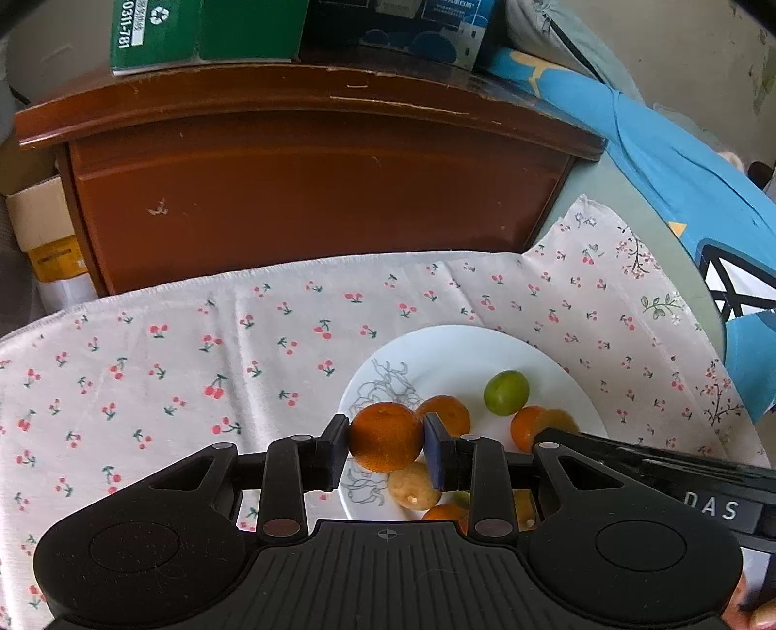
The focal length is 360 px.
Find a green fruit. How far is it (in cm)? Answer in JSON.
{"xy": [508, 390], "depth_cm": 22.9}
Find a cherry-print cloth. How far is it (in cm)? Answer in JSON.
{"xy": [114, 388], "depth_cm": 18.8}
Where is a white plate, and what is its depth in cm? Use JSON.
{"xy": [424, 364], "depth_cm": 25.1}
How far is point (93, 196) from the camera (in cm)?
16.8
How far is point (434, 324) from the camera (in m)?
0.292
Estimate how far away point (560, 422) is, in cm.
21.3
